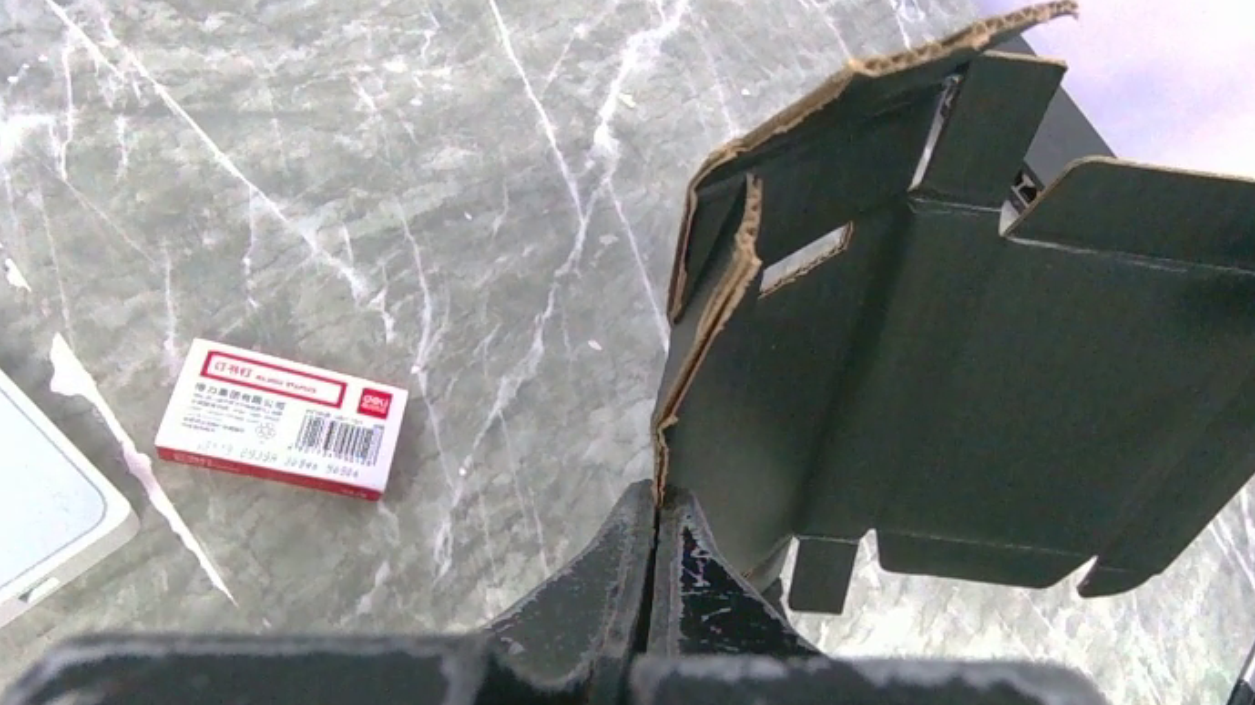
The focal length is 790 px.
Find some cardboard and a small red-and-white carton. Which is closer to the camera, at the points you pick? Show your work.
Cardboard: at (1008, 396), depth ≈ 21.4 cm
Small red-and-white carton: at (283, 421), depth ≈ 25.5 cm
Compare the depths: 21.4 < 25.5
Closer to the camera: cardboard
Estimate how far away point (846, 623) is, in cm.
34.2
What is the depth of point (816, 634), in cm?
33.3
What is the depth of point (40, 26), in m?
0.279
